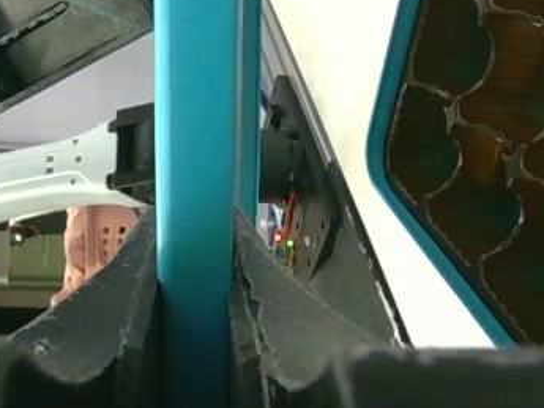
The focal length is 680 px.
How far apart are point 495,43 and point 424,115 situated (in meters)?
0.04

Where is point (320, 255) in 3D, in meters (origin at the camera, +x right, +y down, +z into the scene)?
(0.034, 0.037, 0.508)

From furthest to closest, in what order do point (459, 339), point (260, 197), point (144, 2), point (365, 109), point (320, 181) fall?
1. point (260, 197)
2. point (320, 181)
3. point (365, 109)
4. point (459, 339)
5. point (144, 2)

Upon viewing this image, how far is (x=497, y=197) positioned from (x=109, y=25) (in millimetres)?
154

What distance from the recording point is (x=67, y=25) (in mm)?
245

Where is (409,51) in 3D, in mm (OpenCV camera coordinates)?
(58, -66, 293)

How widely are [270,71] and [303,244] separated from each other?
21.4cm

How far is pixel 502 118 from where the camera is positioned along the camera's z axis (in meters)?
0.26

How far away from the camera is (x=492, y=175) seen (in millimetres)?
260

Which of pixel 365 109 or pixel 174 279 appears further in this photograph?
pixel 365 109

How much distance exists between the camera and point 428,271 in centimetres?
37.9

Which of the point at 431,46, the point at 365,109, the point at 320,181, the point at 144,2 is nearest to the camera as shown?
the point at 144,2

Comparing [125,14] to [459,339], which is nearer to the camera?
[125,14]

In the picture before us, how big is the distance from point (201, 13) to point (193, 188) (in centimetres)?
2.4

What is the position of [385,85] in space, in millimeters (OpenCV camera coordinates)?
(50, -53, 305)

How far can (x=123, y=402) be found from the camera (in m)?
0.06

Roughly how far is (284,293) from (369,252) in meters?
0.36

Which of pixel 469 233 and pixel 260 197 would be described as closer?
pixel 469 233

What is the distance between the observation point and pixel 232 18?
85 mm

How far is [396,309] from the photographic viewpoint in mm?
415

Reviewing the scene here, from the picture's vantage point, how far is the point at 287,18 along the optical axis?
2.091 feet

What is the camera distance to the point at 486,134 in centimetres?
26.0
